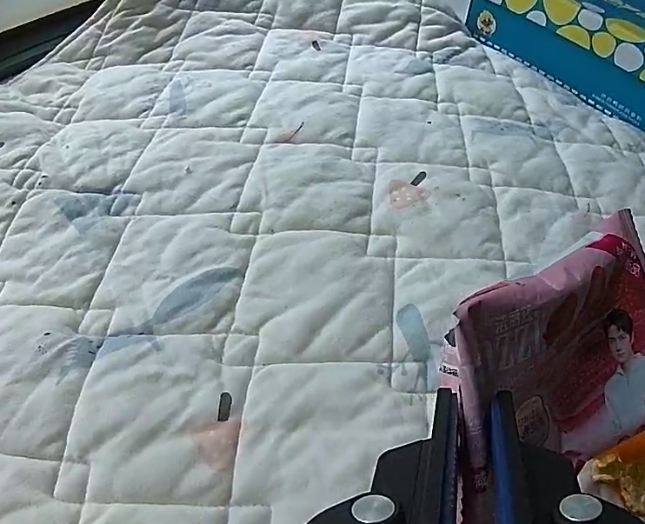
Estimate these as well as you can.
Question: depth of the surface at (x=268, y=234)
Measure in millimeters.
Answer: 285 millimeters

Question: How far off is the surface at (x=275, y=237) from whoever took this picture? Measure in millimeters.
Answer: 283 millimeters

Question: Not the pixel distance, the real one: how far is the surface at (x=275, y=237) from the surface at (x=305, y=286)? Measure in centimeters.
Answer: 4 centimeters

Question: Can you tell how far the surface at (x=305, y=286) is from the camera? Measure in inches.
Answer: 10 inches

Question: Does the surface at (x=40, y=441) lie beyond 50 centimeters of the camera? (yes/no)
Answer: No

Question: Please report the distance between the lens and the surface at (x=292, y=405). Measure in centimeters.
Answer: 22 centimeters

